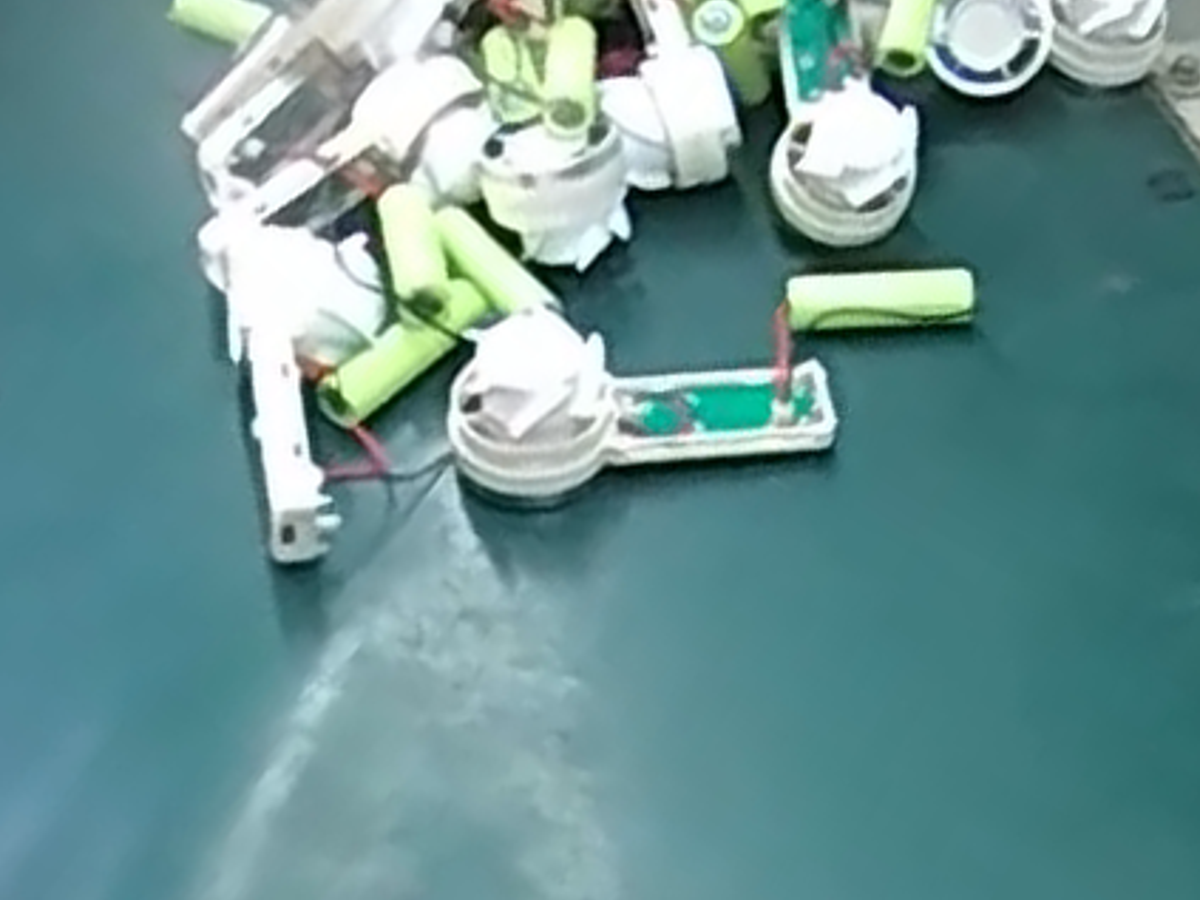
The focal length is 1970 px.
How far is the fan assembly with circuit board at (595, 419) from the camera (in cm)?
49.6
